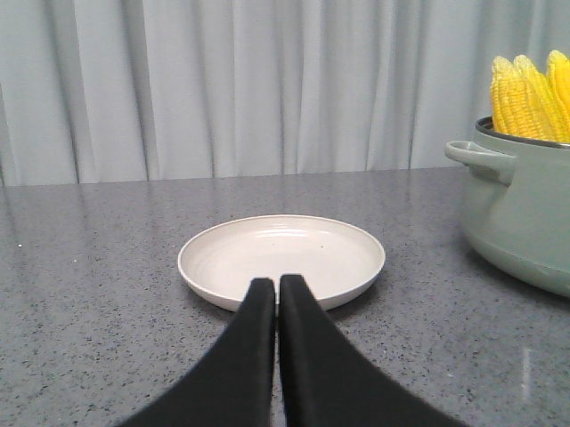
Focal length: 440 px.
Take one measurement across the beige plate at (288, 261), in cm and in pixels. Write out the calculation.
Real size ≈ 19.0 cm
Edges: (178, 263), (384, 261)
Apparent size = √((384 − 178)² + (263 − 261)²) = 206 px
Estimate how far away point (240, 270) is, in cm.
43.9
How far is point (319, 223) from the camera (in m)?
0.510
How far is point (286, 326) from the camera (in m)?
0.094
